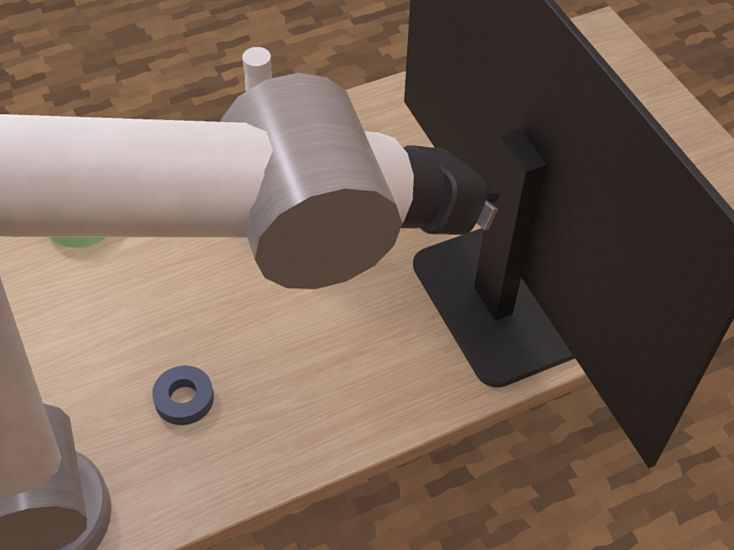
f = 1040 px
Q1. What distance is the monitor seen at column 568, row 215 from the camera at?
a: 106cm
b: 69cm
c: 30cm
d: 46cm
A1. a

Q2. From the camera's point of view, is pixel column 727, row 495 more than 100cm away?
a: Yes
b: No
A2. a

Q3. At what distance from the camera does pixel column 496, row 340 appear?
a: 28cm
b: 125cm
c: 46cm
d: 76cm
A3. b

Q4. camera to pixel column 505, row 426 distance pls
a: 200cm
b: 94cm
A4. a

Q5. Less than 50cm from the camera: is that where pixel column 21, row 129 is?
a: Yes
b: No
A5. b

